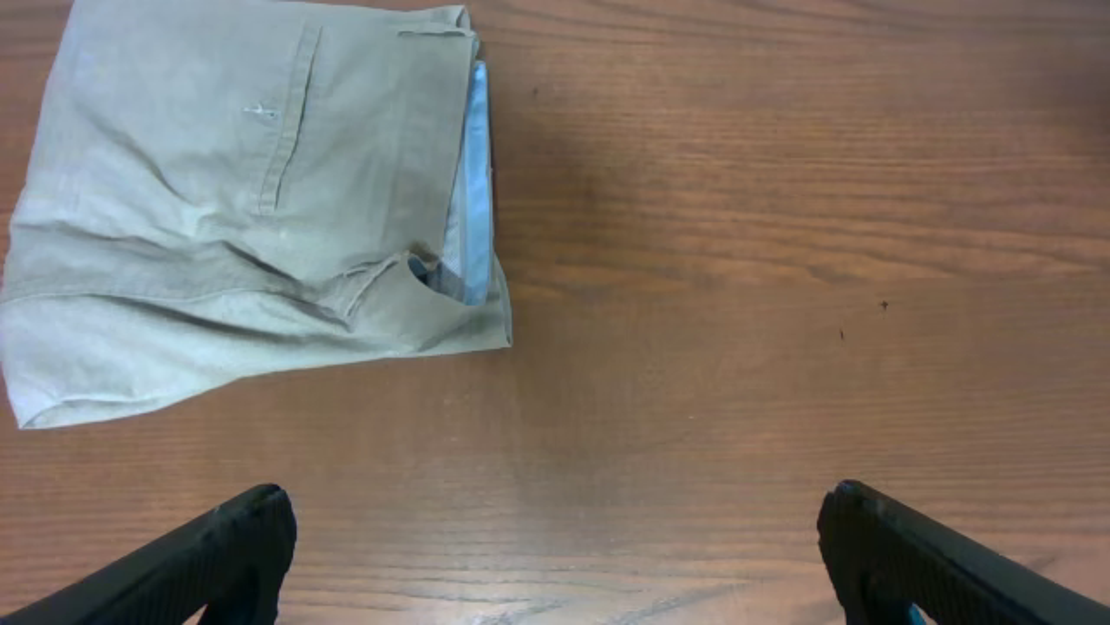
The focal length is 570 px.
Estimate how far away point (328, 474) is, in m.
0.334
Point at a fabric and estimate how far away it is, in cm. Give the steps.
Position in the image: (229, 223)
Edges: (13, 220), (458, 164)
Size in pixels = sqrt((458 - 13)^2 + (220 - 164)^2) = 449 px
Real size ≈ 26.7 cm
Depth = focal length * real size / size in pixels = 570 * 26.7 / 449 = 33.9 cm
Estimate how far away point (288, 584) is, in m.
0.318
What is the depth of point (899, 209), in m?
0.393
